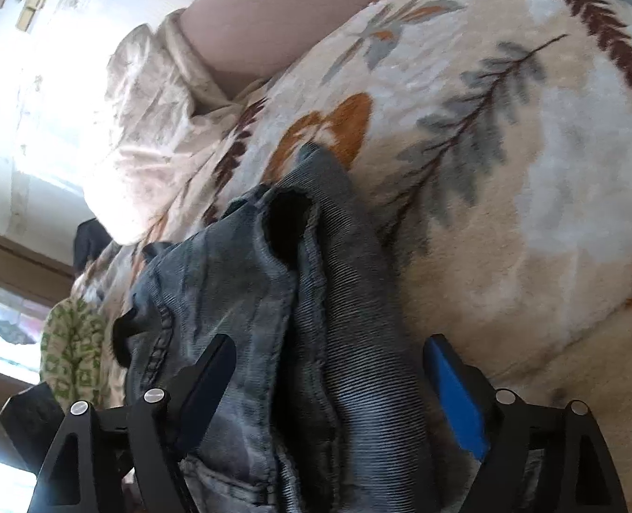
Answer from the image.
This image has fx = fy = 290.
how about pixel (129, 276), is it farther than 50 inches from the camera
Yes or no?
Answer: No
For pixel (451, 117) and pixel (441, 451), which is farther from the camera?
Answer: Pixel (451, 117)
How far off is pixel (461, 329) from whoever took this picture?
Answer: 4.1 inches
